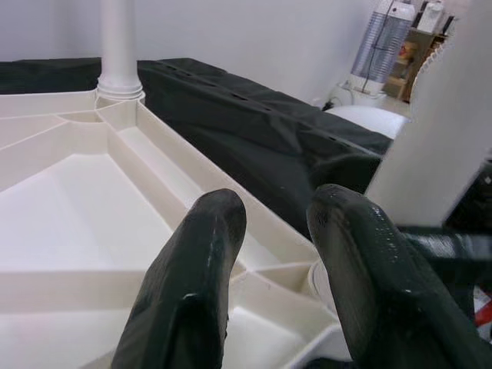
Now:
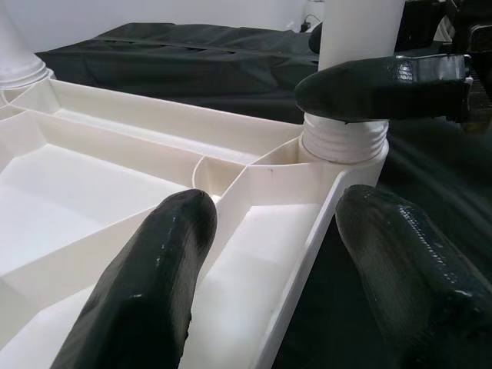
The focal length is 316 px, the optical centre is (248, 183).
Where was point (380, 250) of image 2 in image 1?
on the gripper
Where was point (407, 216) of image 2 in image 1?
on the gripper
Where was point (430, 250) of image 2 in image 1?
on the gripper
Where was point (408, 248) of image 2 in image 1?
on the gripper
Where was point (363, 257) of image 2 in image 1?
on the gripper
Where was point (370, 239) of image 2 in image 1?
on the gripper
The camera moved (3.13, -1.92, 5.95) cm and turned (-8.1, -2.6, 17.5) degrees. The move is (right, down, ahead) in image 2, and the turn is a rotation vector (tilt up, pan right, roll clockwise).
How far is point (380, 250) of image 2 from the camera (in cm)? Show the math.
Match in image 1: it moves with the camera, so can't triangulate
Estimated depth ≈ 7.5 cm
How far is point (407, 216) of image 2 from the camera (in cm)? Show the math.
Match in image 1: it moves with the camera, so can't triangulate
Estimated depth ≈ 7.1 cm
